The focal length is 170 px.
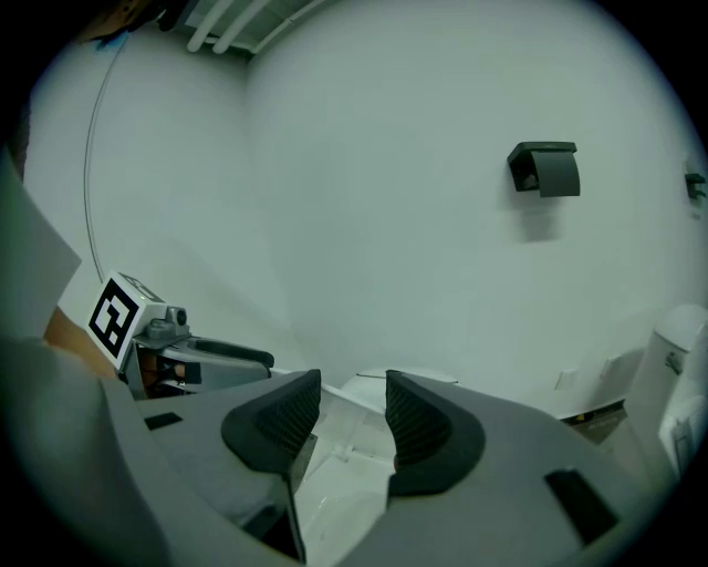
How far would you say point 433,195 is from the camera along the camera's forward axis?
420 mm

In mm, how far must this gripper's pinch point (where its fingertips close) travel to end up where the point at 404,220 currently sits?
477

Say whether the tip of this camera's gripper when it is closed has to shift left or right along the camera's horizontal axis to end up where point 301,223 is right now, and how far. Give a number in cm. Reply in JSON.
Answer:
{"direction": "left", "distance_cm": 21.7}

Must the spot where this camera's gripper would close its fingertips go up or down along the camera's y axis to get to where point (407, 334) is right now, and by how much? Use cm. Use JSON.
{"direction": "down", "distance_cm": 12.4}

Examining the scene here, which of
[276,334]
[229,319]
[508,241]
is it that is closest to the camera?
[508,241]

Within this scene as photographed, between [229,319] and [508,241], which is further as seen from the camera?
[229,319]

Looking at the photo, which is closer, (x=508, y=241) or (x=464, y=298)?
(x=508, y=241)

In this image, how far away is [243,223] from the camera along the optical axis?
2.429 feet

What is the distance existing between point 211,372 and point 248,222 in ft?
2.911

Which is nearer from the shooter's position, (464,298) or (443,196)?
(443,196)

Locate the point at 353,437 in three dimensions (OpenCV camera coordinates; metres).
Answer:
(-0.003, 0.411, 0.361)

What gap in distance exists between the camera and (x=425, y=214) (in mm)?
446

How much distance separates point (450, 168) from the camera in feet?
1.227

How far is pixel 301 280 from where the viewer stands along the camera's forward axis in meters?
0.752

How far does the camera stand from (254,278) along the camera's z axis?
0.776 metres

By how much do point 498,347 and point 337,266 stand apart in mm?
636

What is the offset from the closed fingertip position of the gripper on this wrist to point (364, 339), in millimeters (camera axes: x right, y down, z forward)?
(48, 168, 567)

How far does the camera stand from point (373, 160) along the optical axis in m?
0.463

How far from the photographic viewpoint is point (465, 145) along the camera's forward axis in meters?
0.333

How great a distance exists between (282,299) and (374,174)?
73.4 centimetres

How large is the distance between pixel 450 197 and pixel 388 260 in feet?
0.875

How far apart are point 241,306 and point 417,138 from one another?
95.2 centimetres

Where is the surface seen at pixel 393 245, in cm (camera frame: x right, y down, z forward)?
(12.3, -12.9, 51.8)

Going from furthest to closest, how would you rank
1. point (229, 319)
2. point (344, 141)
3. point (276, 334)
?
point (276, 334), point (229, 319), point (344, 141)

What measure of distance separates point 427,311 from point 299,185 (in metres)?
0.695

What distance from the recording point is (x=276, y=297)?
861mm

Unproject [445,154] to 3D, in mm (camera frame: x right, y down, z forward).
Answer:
(256, -371, 367)
